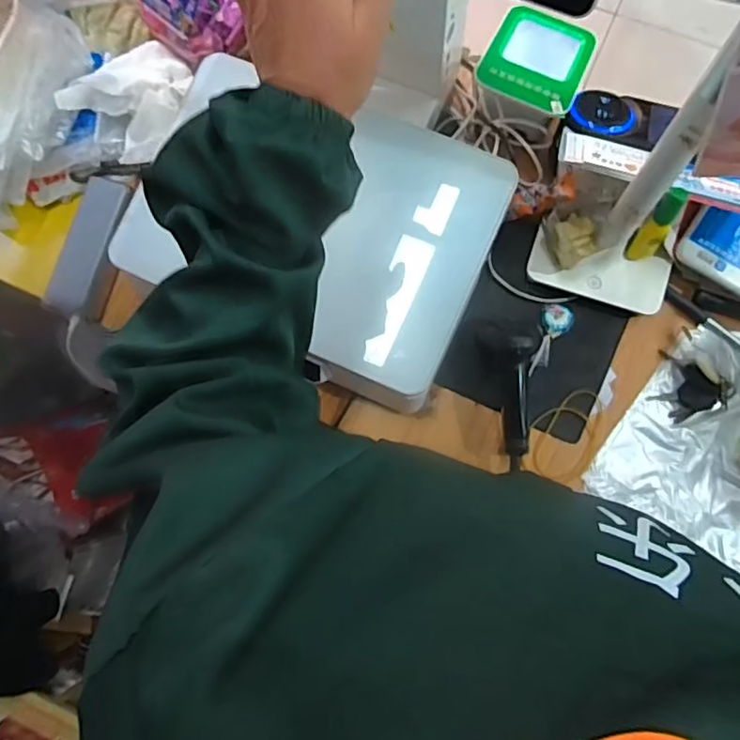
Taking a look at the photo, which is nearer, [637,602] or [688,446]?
[637,602]

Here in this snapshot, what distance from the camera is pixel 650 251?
2.041 ft

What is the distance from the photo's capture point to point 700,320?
2.105 feet

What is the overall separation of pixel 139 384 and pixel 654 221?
1.676 ft

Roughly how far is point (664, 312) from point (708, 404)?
0.112 meters

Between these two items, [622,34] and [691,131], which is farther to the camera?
[622,34]

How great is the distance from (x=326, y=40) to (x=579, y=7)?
0.499ft

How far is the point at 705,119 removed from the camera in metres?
0.446

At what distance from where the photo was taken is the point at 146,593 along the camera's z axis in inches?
9.21

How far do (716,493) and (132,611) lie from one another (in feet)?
1.975

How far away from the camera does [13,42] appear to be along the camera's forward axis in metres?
0.639

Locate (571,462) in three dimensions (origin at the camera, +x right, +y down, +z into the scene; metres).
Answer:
(0.221, 0.101, 0.635)

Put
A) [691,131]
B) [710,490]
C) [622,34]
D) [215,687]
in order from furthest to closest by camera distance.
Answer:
[622,34] → [710,490] → [691,131] → [215,687]

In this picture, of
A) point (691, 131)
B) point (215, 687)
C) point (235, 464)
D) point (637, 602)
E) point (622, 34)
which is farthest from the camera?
point (622, 34)

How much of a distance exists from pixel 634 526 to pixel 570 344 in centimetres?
32.3

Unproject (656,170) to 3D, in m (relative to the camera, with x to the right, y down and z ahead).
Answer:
(0.254, -0.176, 0.512)

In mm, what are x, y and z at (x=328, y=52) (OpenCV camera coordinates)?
(-22, -171, 311)

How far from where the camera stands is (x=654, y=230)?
1.944 ft

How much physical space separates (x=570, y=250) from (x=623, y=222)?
0.182 feet

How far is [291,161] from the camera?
32.3 cm

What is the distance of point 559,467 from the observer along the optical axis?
635 millimetres

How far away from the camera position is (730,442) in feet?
2.053

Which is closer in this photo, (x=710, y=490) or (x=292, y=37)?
(x=292, y=37)
